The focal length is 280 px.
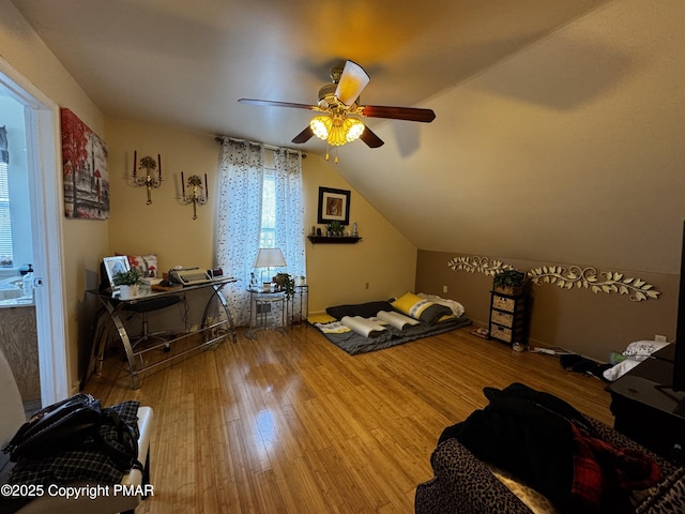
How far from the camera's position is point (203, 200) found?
3.42m

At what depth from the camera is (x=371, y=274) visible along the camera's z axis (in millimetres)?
4891

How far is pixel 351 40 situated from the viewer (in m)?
1.63

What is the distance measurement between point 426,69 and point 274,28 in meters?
1.03

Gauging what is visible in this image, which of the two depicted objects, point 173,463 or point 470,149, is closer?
point 173,463

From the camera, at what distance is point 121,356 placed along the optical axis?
288 centimetres

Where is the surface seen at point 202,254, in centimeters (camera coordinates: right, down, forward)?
(-175, -3, 349)

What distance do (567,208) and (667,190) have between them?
0.64 metres

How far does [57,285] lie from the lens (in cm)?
190

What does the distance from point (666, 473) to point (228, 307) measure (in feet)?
11.9

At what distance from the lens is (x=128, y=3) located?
4.60ft

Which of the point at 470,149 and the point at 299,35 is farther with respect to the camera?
the point at 470,149

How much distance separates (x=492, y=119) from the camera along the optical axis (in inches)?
88.1

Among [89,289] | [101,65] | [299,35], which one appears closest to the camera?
[299,35]

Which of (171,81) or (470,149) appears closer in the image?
(171,81)

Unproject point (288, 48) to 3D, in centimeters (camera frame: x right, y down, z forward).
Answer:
(-34, -129, 173)

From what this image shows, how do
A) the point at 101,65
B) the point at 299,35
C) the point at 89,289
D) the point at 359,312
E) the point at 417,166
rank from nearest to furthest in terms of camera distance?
the point at 299,35 → the point at 101,65 → the point at 89,289 → the point at 417,166 → the point at 359,312

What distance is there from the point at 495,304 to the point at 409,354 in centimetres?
141

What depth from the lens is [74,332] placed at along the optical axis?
2.17 meters

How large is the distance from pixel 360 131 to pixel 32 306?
260 cm

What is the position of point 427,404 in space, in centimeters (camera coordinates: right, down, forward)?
(70, 120, 227)

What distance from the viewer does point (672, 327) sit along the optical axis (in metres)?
2.56

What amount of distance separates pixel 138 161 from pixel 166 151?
302mm
